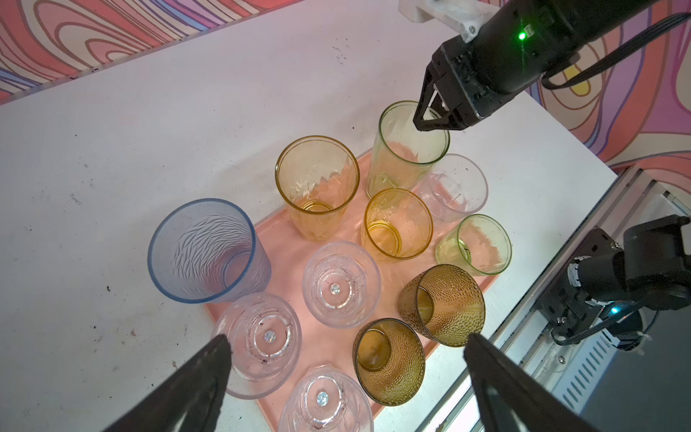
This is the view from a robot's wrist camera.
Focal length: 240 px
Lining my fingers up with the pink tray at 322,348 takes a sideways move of 0.031 meters left.
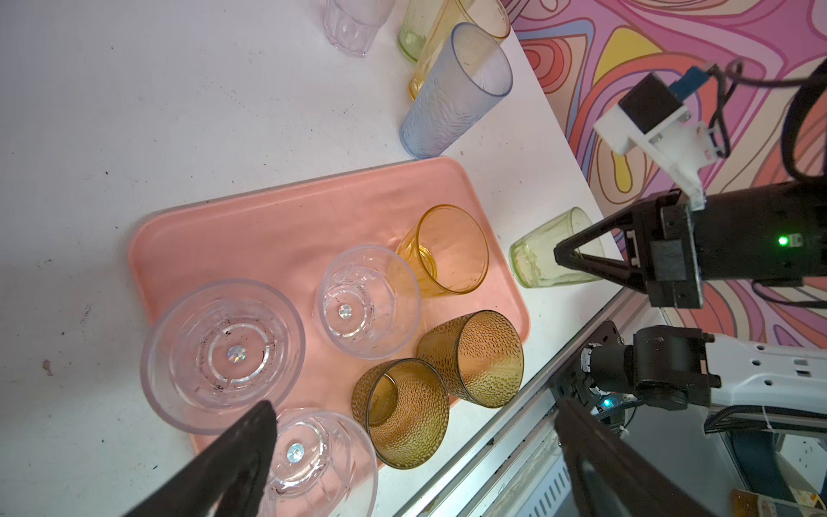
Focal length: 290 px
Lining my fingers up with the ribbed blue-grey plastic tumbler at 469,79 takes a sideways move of 0.053 meters right.
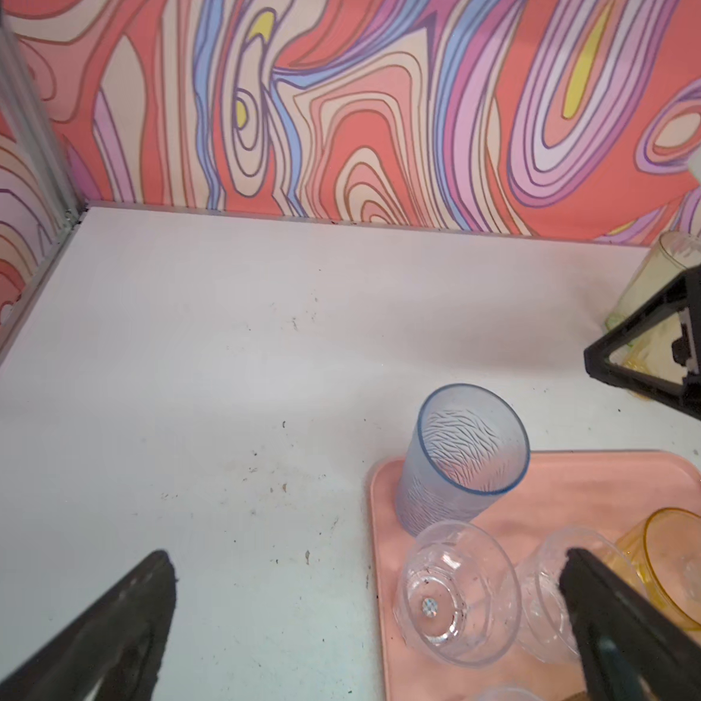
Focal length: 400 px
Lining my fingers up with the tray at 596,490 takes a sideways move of 0.246 meters right.
